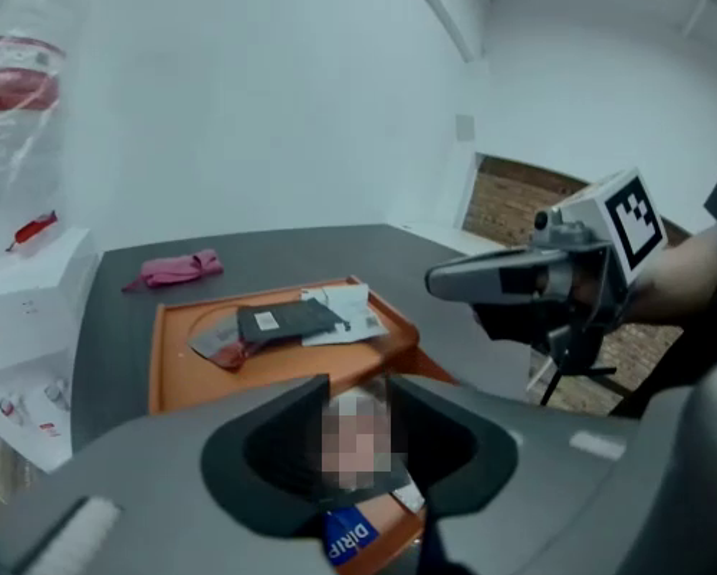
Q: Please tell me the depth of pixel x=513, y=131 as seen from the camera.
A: 107.4 cm
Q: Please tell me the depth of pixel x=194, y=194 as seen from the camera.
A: 45.2 cm
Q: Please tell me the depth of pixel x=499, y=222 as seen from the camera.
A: 140.8 cm
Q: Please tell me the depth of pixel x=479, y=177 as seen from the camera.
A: 141.0 cm
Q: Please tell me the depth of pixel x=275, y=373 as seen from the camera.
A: 16.1 cm
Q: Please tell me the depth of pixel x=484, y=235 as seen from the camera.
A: 150.0 cm
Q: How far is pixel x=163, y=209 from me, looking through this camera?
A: 40.8 cm
